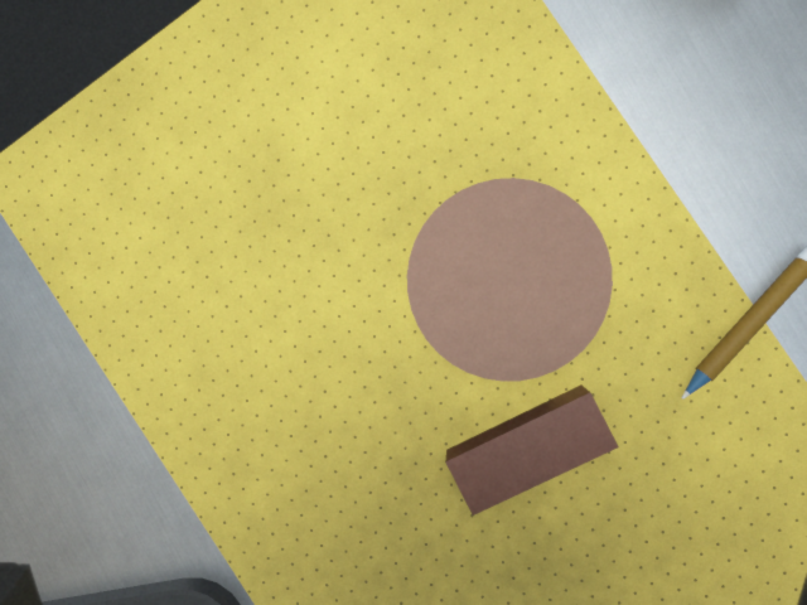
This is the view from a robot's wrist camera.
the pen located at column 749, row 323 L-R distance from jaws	16 cm to the right
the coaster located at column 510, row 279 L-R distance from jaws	5 cm to the right
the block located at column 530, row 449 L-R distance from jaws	6 cm to the right
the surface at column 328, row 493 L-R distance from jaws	4 cm to the left
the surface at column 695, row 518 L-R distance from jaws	14 cm to the right
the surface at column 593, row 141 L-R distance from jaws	9 cm to the right
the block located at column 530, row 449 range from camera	28 cm
